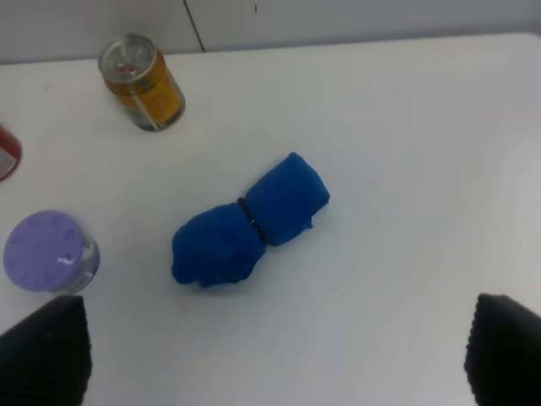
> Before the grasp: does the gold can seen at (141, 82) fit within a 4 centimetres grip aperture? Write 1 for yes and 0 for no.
0
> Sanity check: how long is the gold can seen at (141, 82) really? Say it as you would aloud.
Ten centimetres
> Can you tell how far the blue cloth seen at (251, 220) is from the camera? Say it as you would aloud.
Forty-seven centimetres
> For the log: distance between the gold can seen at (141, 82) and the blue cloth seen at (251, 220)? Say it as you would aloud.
Seventeen centimetres
